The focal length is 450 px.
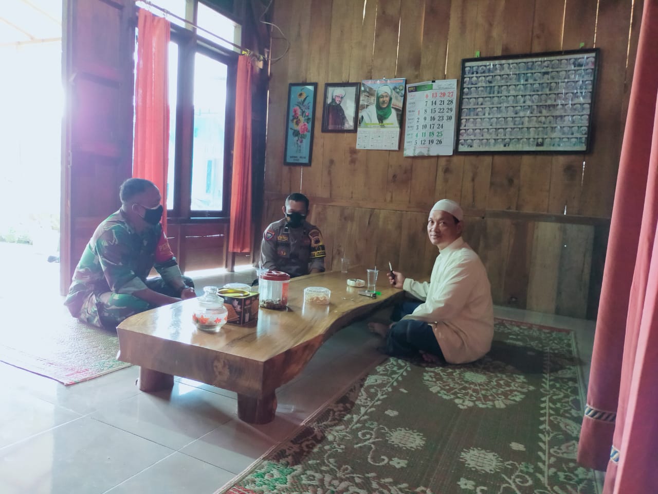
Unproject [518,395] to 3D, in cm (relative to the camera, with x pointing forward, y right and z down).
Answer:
(212, 89, 69)

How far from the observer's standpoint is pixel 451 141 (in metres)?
4.32

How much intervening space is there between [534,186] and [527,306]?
1.10m

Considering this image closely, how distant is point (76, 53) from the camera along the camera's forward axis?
10.6 feet

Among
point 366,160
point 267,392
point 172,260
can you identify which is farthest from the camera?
point 366,160

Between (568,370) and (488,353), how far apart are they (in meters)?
0.43

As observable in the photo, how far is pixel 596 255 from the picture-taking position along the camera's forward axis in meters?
3.90

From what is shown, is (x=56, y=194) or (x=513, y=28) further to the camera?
(x=56, y=194)

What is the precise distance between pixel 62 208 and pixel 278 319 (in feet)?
7.74

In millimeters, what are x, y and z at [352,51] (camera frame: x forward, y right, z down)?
(4781, 252, -2060)

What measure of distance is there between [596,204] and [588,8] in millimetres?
1654

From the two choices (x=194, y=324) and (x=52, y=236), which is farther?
(x=52, y=236)

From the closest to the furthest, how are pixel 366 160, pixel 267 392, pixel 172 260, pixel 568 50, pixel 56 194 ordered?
pixel 267 392 < pixel 172 260 < pixel 568 50 < pixel 366 160 < pixel 56 194

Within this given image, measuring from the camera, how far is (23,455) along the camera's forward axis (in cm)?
138

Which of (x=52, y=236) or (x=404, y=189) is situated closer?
(x=404, y=189)

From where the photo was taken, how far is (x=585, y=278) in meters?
3.96

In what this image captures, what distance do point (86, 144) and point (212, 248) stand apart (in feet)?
5.98

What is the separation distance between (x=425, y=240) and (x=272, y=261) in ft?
5.80

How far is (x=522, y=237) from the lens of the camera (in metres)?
4.15

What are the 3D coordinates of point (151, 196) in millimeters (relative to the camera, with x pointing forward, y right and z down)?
(2578, -1008, -288)

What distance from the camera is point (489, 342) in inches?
98.8

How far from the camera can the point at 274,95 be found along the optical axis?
524 cm

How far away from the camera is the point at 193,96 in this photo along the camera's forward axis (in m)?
4.45
